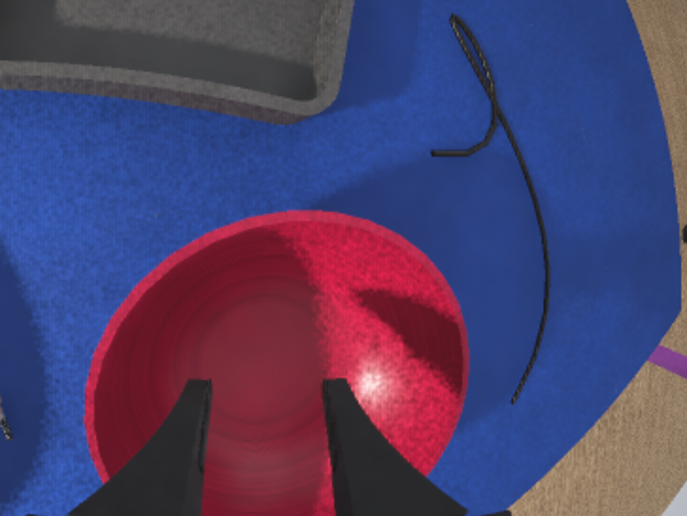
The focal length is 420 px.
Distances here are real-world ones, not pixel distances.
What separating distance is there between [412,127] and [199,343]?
137 mm

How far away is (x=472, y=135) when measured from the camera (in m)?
0.206

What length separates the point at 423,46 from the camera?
18.7 centimetres

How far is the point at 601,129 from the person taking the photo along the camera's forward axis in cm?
25.3

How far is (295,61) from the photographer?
16.1cm

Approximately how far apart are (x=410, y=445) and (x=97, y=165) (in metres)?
0.174

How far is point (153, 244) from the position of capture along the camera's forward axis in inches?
6.02

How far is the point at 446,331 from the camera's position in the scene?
15.5 cm

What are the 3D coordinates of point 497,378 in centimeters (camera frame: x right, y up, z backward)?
(9.9, -7.3, -24.5)

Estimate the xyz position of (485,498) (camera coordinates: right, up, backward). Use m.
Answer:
(0.117, -0.178, -0.272)

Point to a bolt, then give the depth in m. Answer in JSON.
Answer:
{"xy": [0, 414], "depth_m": 0.128}

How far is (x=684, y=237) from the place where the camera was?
5.379ft

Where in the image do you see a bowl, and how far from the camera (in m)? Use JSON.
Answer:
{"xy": [278, 358], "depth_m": 0.178}

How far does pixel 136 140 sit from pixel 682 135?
2328 millimetres

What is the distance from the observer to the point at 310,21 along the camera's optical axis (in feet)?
0.527
